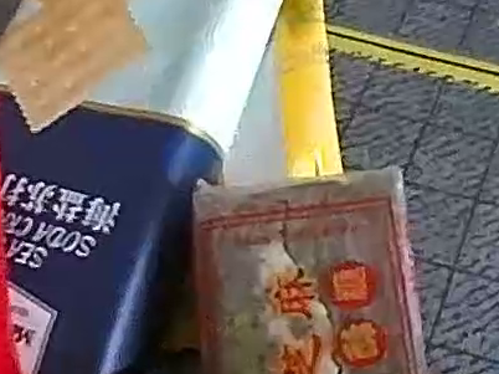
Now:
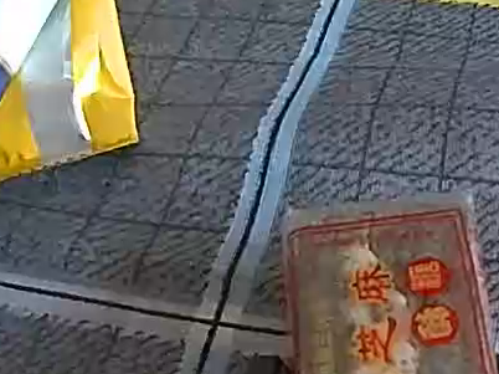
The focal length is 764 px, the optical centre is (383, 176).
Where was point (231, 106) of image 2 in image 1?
[478, 276]
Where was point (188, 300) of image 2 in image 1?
out of view
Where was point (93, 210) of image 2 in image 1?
out of view
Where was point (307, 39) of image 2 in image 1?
out of view
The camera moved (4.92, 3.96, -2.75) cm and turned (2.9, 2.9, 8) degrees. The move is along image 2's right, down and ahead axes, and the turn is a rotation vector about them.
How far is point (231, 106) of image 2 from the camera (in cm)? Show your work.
Match in image 1: (478, 276)
Lens distortion: small
Without the rotation = (478, 276) rotated by (-2.9, -2.9, -8) degrees = (455, 303)
Parallax in x = 455 - 231 = 224 px
Pixels from centre = 455 - 383 = 72 px
Depth = (focal length × move right - pixels from centre × move ahead) / parallax = (764 × 4.92 - 72 × (-2.75)) / 224 = (3758.88 - (-198)) / 224 = 3956.88 / 224 = 17.7 cm
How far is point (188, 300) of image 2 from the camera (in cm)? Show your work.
Match in image 1: out of view, so can't triangulate
Depth by eye ≈ 14.2 cm
